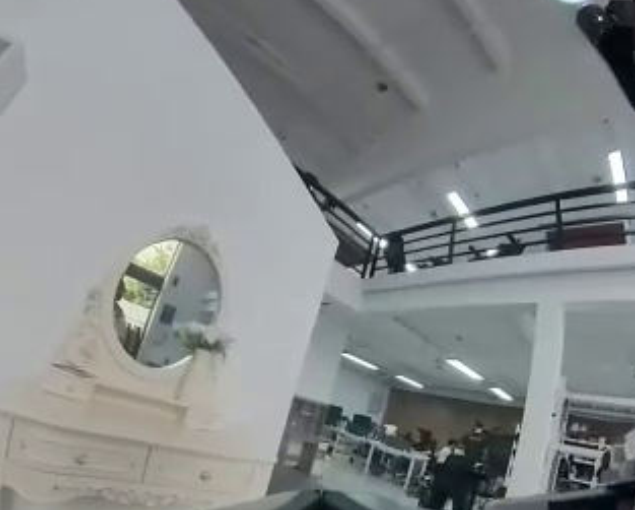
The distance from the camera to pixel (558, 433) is 180 centimeters.
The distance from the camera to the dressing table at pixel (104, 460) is 64 centimeters.
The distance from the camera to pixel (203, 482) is 79 centimeters.
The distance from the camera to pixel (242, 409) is 135 centimeters.
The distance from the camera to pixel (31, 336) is 86 centimeters.
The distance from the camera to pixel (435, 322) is 405 centimeters.
